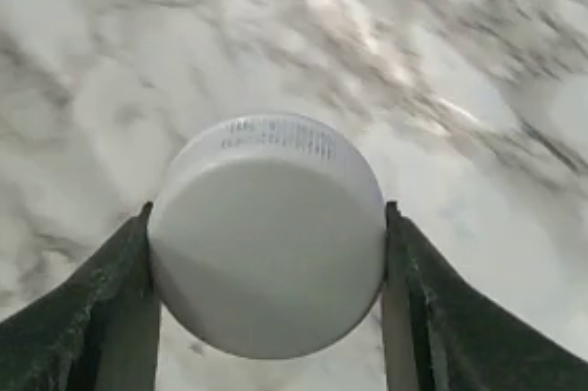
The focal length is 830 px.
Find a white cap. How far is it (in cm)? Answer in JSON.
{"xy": [267, 225], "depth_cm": 13.2}
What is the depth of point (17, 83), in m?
0.468
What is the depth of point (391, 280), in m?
0.133
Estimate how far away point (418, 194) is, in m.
0.403
